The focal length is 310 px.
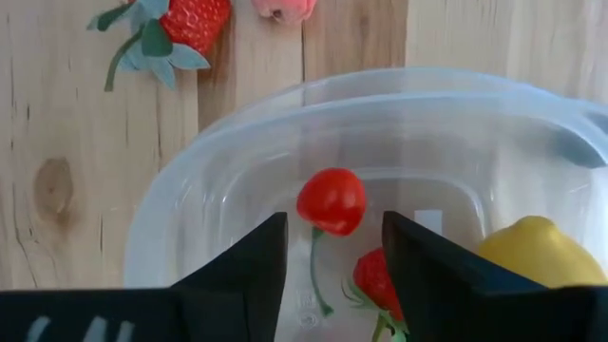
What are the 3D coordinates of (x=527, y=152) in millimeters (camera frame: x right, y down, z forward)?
(98, -9, 135)

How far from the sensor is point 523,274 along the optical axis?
0.09 meters

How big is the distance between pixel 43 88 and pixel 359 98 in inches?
5.37

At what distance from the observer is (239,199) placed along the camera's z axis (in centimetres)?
13.7

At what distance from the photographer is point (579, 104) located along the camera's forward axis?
0.13 m

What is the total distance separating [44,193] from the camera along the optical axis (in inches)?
5.49

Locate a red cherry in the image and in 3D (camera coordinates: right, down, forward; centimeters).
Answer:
[331, 200], at (0.9, 1.1, 12.2)

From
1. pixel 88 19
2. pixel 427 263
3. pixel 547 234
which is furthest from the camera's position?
pixel 88 19

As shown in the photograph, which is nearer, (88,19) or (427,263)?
(427,263)

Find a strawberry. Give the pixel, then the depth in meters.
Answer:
[374,279], 0.129 meters

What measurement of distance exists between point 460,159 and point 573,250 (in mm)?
53

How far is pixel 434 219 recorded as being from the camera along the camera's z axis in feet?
0.45

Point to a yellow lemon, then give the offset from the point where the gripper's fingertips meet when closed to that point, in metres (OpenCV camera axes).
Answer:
[532,252], offset (0.058, 0.006, -0.016)

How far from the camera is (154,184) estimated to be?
13.6 centimetres

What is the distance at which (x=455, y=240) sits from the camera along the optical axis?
13.9cm

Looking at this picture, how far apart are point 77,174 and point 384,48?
146 mm

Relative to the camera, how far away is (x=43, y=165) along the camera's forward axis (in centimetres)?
13.7

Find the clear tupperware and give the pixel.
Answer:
(284, 123)

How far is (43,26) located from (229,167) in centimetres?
9.7

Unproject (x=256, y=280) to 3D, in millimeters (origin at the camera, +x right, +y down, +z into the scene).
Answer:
(-11, 23, 65)

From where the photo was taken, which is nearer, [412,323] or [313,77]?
[412,323]
